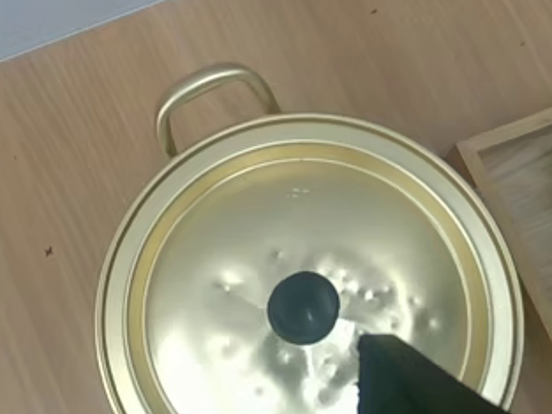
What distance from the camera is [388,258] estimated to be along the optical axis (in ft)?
0.934

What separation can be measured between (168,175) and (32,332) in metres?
0.126

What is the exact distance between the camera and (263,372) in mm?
269

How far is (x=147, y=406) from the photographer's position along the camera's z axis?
0.269 m

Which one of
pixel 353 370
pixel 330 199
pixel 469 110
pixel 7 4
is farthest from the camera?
pixel 469 110

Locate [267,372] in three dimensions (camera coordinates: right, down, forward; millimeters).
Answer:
(-4, 65, 269)

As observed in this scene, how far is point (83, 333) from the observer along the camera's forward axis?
348 millimetres

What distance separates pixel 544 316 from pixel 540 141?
0.095 metres

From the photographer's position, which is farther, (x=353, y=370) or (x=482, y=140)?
(x=482, y=140)

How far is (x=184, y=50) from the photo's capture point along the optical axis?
0.392 meters

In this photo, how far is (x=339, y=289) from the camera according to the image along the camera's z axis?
0.278 meters

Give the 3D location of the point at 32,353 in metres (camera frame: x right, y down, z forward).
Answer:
(-0.125, 0.075, 0.345)

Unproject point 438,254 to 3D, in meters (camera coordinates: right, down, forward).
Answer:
(0.067, 0.020, 0.287)

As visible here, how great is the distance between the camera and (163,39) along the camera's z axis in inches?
15.50

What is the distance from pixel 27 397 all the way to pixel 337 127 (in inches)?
8.05

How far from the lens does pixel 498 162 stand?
36.3 centimetres

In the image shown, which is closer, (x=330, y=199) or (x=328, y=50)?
(x=330, y=199)

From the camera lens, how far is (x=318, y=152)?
0.979 ft

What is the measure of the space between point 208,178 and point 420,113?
0.144 m

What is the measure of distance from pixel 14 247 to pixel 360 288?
7.57 inches

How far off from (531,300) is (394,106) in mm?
126

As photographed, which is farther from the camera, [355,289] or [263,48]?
[263,48]

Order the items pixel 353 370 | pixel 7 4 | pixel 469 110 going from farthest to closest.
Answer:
1. pixel 469 110
2. pixel 7 4
3. pixel 353 370
